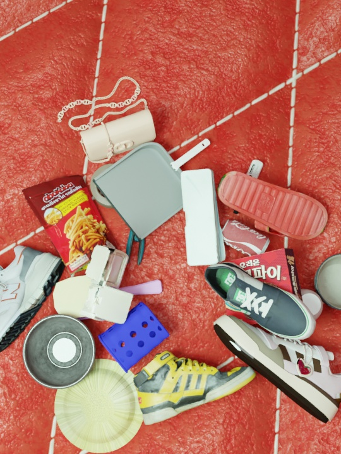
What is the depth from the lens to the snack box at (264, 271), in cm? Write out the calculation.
Edge pixels: (255, 254), (255, 323)
Actual size across the line of sight: about 13.7 cm
Apparent size = 323 - 254 = 69 px
Focal length: about 580 px
Depth = focal length * actual size / apparent size = 580 * 13.7 / 69 = 115.2 cm
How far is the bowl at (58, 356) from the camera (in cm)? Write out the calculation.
Edge pixels: (57, 314), (57, 388)
Actual size across the line of sight: about 15.1 cm
Apparent size = 388 - 314 = 74 px
Depth = focal length * actual size / apparent size = 580 * 15.1 / 74 = 118.4 cm
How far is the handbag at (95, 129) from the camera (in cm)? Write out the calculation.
Edge pixels: (57, 121), (137, 82)
Actual size across the line of sight: about 19.2 cm
Apparent size = sqrt((137 - 57)^2 + (121 - 82)^2) = 89 px
Depth = focal length * actual size / apparent size = 580 * 19.2 / 89 = 125.1 cm
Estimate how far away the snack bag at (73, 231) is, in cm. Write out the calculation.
Edge pixels: (37, 184), (84, 269)
Actual size across the line of sight: about 20.7 cm
Apparent size = sqrt((84 - 37)^2 + (269 - 184)^2) = 97 px
Depth = focal length * actual size / apparent size = 580 * 20.7 / 97 = 123.8 cm
